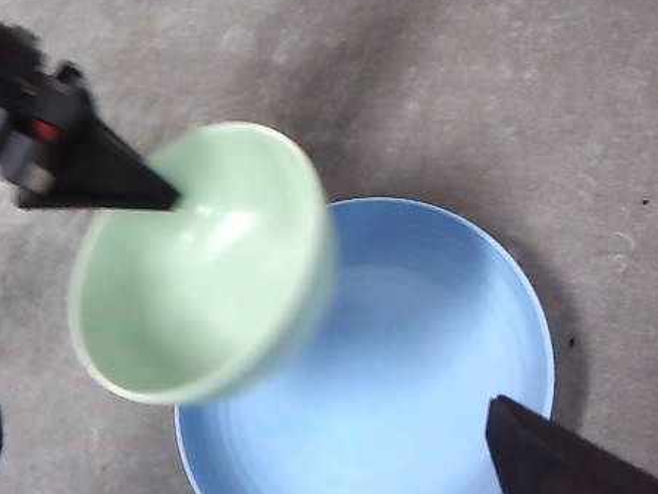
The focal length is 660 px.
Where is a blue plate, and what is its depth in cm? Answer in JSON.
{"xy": [344, 468], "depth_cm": 33.5}
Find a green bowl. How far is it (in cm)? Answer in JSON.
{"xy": [194, 297], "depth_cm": 35.8}
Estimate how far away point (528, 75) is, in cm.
39.3
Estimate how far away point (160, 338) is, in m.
0.348
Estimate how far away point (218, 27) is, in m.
0.559
